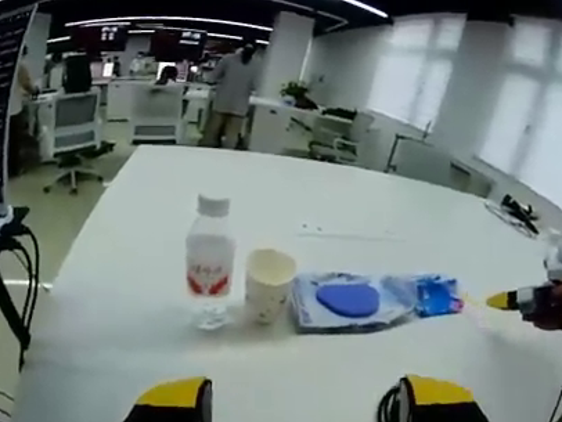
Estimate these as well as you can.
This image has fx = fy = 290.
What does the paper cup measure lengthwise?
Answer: roughly 9.9cm
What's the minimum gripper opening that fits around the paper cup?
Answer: roughly 5.2cm
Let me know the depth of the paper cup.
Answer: roughly 37.9cm
